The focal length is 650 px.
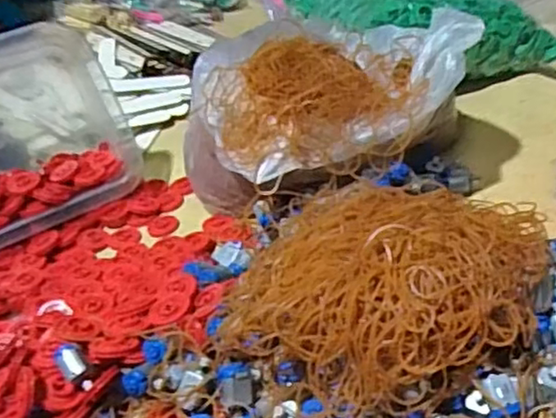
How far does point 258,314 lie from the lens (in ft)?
1.441

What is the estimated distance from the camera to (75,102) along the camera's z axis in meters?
0.815

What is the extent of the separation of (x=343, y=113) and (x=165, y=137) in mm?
346

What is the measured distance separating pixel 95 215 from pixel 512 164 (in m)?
0.432

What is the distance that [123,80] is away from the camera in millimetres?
930

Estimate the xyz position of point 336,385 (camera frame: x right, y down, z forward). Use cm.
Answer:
(3.6, 11.0, 40.1)

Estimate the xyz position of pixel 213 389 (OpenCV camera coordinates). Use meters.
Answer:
(-0.043, 0.122, 0.448)

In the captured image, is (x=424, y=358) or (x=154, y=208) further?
(x=154, y=208)

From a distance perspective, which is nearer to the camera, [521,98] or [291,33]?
[291,33]

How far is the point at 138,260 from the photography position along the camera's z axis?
0.637 meters

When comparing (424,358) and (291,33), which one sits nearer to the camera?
(424,358)

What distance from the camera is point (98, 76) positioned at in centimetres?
69.7

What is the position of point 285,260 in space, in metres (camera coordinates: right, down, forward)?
(0.006, 0.036, 0.464)

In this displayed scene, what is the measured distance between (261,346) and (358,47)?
0.338 m

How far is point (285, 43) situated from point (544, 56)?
0.325m

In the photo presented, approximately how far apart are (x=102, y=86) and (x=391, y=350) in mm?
452

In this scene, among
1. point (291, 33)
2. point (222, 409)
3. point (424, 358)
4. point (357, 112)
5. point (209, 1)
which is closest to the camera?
point (424, 358)

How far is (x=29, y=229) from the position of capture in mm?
697

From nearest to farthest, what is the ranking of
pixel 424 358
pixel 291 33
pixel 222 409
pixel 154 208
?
pixel 424 358
pixel 222 409
pixel 291 33
pixel 154 208

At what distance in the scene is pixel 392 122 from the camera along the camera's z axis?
546 millimetres

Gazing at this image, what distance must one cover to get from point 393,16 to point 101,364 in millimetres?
459

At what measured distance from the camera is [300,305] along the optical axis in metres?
0.411

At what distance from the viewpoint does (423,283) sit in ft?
1.281
